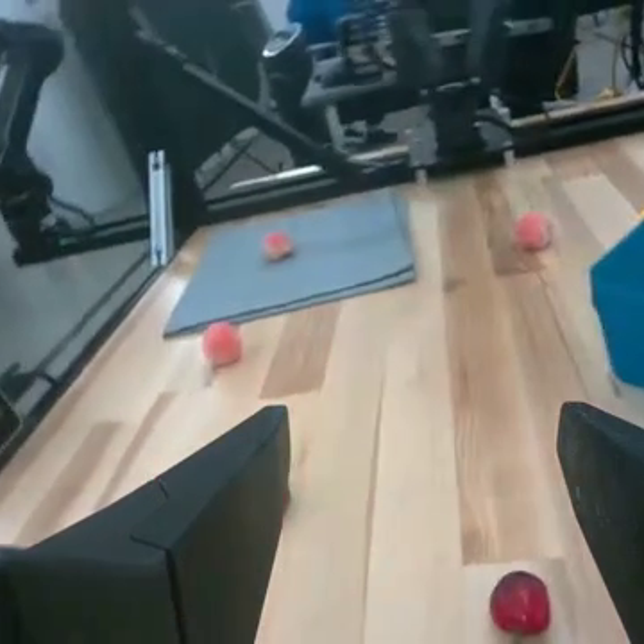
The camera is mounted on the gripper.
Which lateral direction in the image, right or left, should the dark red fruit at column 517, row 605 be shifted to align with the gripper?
Left.

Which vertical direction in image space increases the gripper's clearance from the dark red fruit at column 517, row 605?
Up.

